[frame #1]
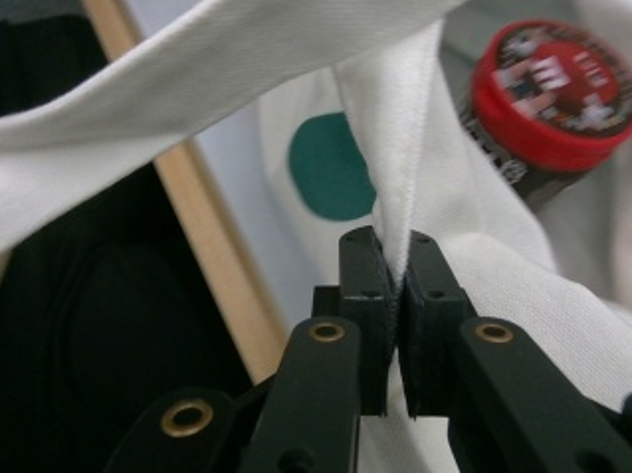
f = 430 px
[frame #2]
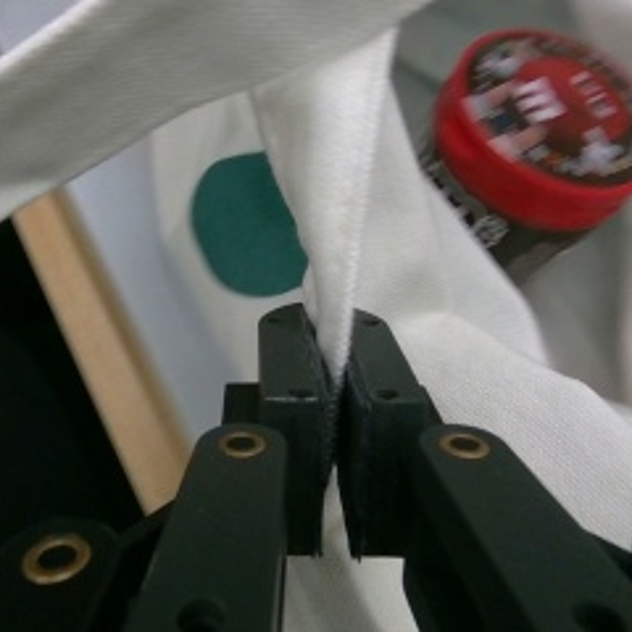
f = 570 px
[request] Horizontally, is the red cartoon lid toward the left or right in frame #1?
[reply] Right.
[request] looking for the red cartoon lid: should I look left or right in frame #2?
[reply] Right.
